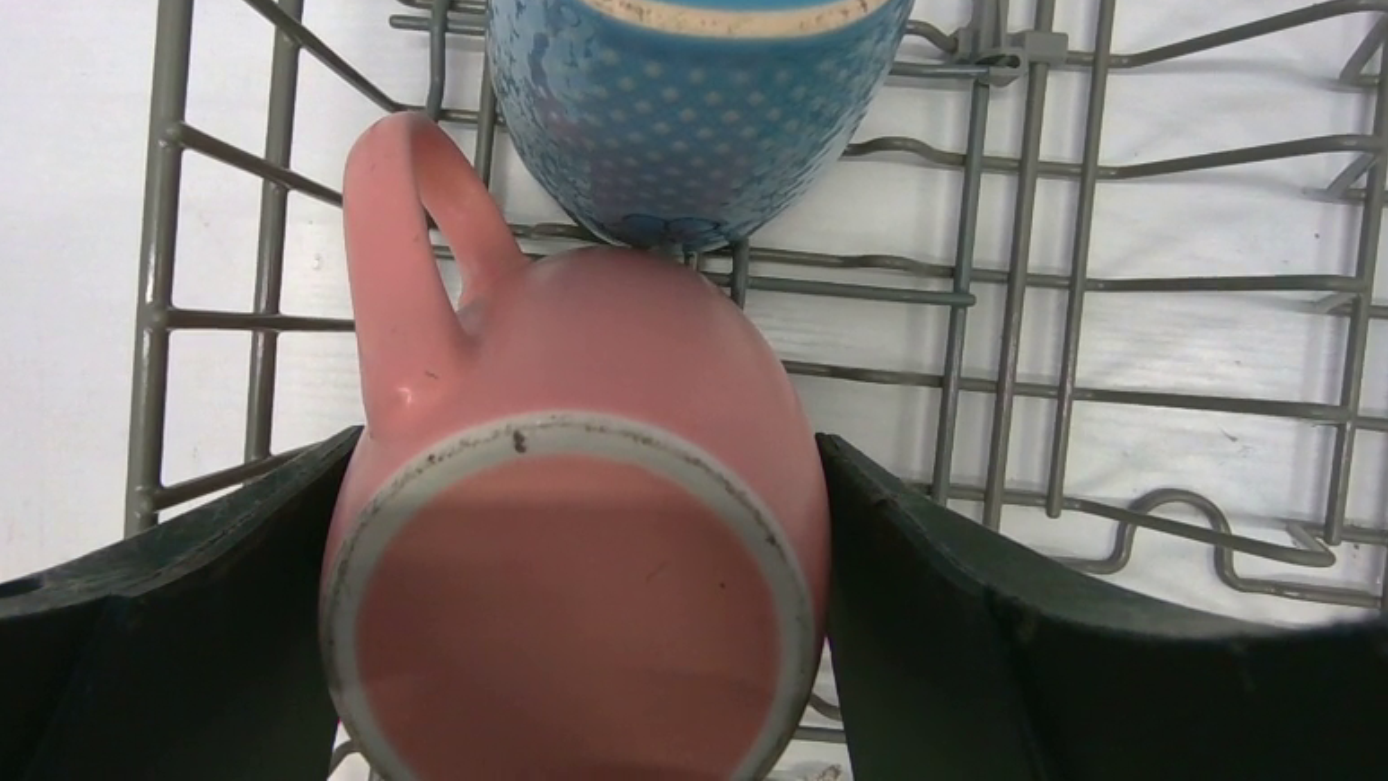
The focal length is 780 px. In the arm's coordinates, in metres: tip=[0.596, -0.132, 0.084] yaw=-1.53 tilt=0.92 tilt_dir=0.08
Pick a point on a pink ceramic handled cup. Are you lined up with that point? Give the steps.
Pink ceramic handled cup: pixel (579, 570)
Where the gripper would land, going straight down: (597, 447)
Error right in the image ≈ 0.004 m
Error up in the image ≈ -0.009 m
Image right, in the arm's axes = (cos(yaw), sin(yaw)) = (cos(-1.53), sin(-1.53)) = (0.041, -0.999)
Image up, in the arm's axes = (-sin(yaw), cos(yaw)) = (0.999, 0.041)
Move = error right × image right + error up × image up = 0.004 × (0.041, -0.999) + (-0.009) × (0.999, 0.041) = (-0.009, -0.004) m
New position = tip + move = (0.596, -0.132) + (-0.009, -0.004) = (0.587, -0.136) m
Length of the move = √((-0.009)² + (-0.004)²) = 0.010 m
Lined up (within 0.02 m)? 0.010 < 0.02, so yes
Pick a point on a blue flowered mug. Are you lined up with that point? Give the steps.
Blue flowered mug: pixel (694, 36)
Where the gripper would land, going straight down: (597, 447)
Error right in the image ≈ 0.016 m
Error up in the image ≈ 0.054 m
Image right, in the arm's axes = (cos(yaw), sin(yaw)) = (cos(-1.53), sin(-1.53)) = (0.041, -0.999)
Image up, in the arm's axes = (-sin(yaw), cos(yaw)) = (0.999, 0.041)
Move = error right × image right + error up × image up = 0.016 × (0.041, -0.999) + 0.054 × (0.999, 0.041) = (0.055, -0.014) m
New position = tip + move = (0.596, -0.132) + (0.055, -0.014) = (0.651, -0.146) m
Length of the move = √(0.055² + (-0.014)²) = 0.057 m
Lined up (within 0.02 m)? 0.057 ≥ 0.02, so no
